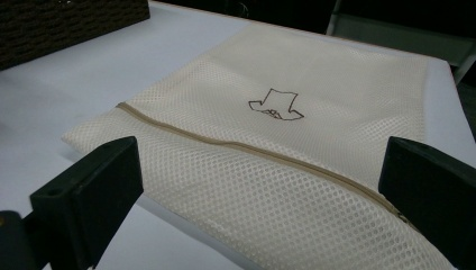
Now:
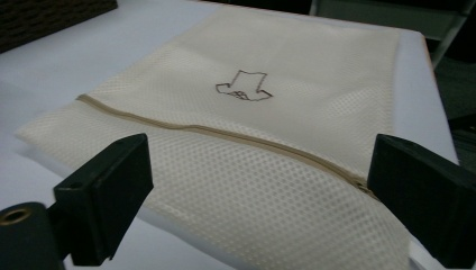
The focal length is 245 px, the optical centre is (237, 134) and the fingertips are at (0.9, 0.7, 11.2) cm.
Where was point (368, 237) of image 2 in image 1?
[410, 268]
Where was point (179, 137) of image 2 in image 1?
[221, 153]
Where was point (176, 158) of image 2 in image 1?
[220, 173]
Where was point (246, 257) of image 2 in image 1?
out of view
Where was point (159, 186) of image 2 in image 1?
[203, 200]
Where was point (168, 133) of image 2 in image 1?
[210, 148]
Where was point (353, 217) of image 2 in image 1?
[394, 246]
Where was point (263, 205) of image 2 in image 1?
[297, 223]
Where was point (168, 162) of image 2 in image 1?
[212, 177]
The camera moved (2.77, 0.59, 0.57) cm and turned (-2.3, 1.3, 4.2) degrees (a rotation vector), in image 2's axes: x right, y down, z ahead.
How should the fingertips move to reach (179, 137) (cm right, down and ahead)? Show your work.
Same point in image 1: (221, 153)
Lens distortion: small
Without the rotation = (221, 153) rotated by (2.3, -1.3, -4.2) degrees = (217, 144)
Disparity in x = 217 - 179 = 38 px
Pixels from centre = 217 - 237 = -20 px
Depth = (focal length × move right - pixels from centre × move ahead) / disparity = (245 × 2.77 - (-20) × 0.57) / 38 = (678.65 - (-11.4)) / 38 = 690.05 / 38 = 18.2 cm
Right of the camera = (x - centre x) × depth / focal length = (179 - 237) × 18.2 / 245 = -4.3 cm
Down from the camera = (y - centre y) × depth / focal length = (137 - 134) × 18.2 / 245 = 0.2 cm
Offset = (right, down, depth) - fingertips = (-4.3, 0.2, 18.2) - (0.9, 0.7, 11.2) = (-5.2, -0.5, 7.0) cm
Between the fingers? no
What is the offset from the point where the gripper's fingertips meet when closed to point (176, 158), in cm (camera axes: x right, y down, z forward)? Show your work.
Same point in image 1: (220, 173)
Lens distortion: small
Without the rotation = (220, 173) rotated by (2.3, -1.3, -4.2) degrees = (217, 164)
Disparity in x = 217 - 176 = 41 px
Pixels from centre = 217 - 237 = -20 px
Depth = (focal length × move right - pixels from centre × move ahead) / disparity = (245 × 2.77 - (-20) × 0.57) / 41 = (678.65 - (-11.4)) / 41 = 690.05 / 41 = 16.8 cm
Right of the camera = (x - centre x) × depth / focal length = (176 - 237) × 16.8 / 245 = -4.2 cm
Down from the camera = (y - centre y) × depth / focal length = (158 - 134) × 16.8 / 245 = 1.6 cm
Offset = (right, down, depth) - fingertips = (-4.2, 1.6, 16.8) - (0.9, 0.7, 11.2) = (-5.1, 0.9, 5.6) cm
Between the fingers? no
